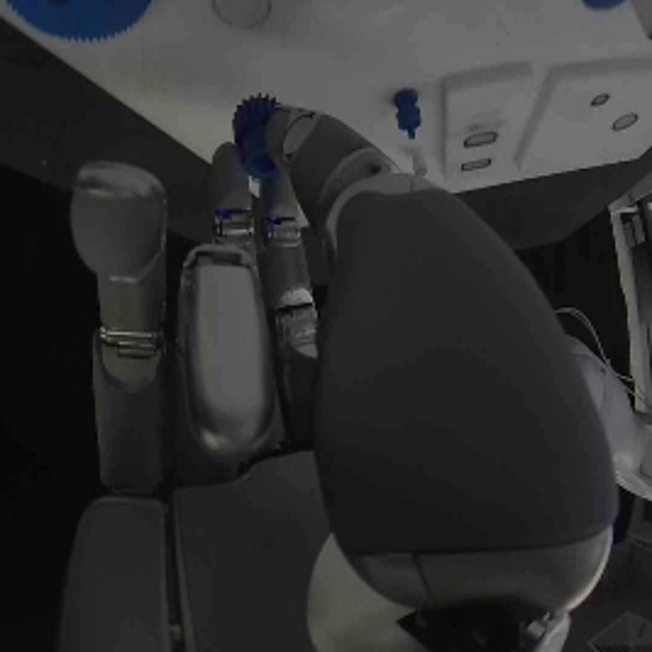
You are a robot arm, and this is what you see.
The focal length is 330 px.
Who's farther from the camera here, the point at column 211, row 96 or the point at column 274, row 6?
point at column 211, row 96
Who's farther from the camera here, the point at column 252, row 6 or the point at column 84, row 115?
point at column 84, row 115
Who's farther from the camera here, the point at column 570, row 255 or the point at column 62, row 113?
point at column 570, row 255
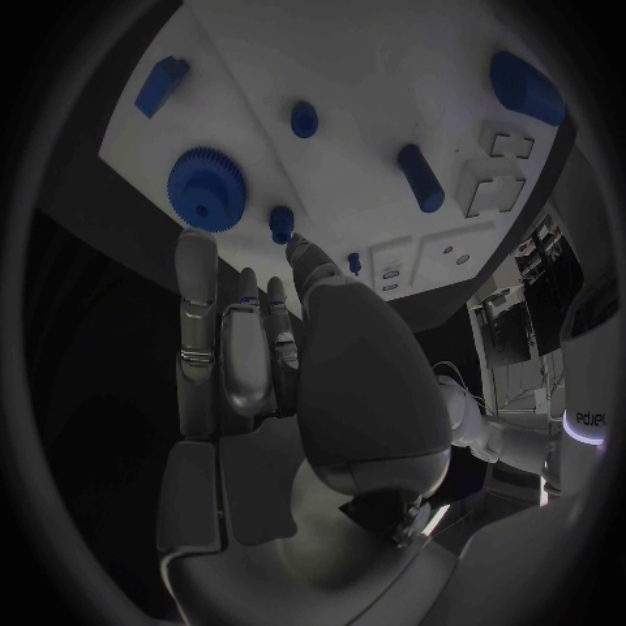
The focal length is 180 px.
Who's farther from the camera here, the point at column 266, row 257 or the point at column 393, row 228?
point at column 266, row 257
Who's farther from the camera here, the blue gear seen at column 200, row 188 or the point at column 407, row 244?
point at column 407, row 244
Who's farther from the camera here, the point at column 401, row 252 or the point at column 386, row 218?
point at column 401, row 252
